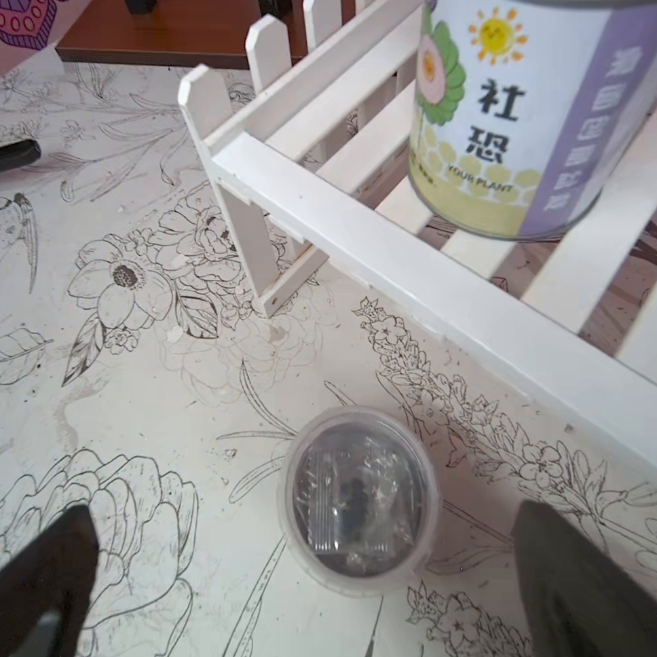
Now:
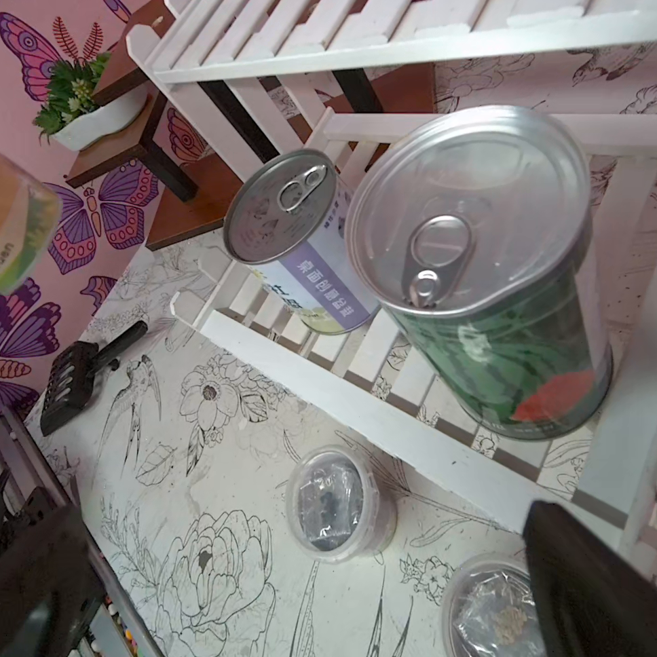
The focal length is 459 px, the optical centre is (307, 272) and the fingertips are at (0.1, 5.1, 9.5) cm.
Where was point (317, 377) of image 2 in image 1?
[477, 296]
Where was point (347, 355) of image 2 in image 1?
[516, 277]
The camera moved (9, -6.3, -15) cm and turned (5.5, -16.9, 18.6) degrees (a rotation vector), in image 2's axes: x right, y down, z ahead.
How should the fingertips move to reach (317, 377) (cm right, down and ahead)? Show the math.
Match in image 1: (477, 296)
Lens distortion: small
Corrected for the turn = (477, 296) rotated by (-5.5, 16.9, -18.6) degrees = (661, 258)
Disparity in x = 661 - 317 = 344 px
Pixels from centre = 661 - 307 = 354 px
Depth = (focal length × move right - pixels from centre × move ahead) / disparity = (459 × 9 - 354 × (-15)) / 344 = (4131 - (-5310)) / 344 = 9441 / 344 = 27.4 cm
Right of the camera ≈ 0.7 cm
Down from the camera ≈ 5.9 cm
From the fingertips = (right, down, depth) - fingertips = (0.7, 5.9, 27.4) - (0.1, 5.1, 9.5) = (0.6, 0.8, 17.9) cm
Between the fingers? no
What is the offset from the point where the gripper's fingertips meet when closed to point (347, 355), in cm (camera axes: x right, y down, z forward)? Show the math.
Match in image 1: (516, 277)
Lens distortion: small
Corrected for the turn = (516, 277) rotated by (-5.5, 16.9, -18.6) degrees = (704, 220)
Disparity in x = 704 - 347 = 357 px
Pixels from centre = 704 - 307 = 397 px
Depth = (focal length × move right - pixels from centre × move ahead) / disparity = (459 × 9 - 397 × (-15)) / 357 = (4131 - (-5955)) / 357 = 10086 / 357 = 28.3 cm
Right of the camera ≈ 2.5 cm
Down from the camera ≈ 4.8 cm
From the fingertips = (right, down, depth) - fingertips = (2.5, 4.8, 28.3) - (0.1, 5.1, 9.5) = (2.4, -0.3, 18.8) cm
Between the fingers? no
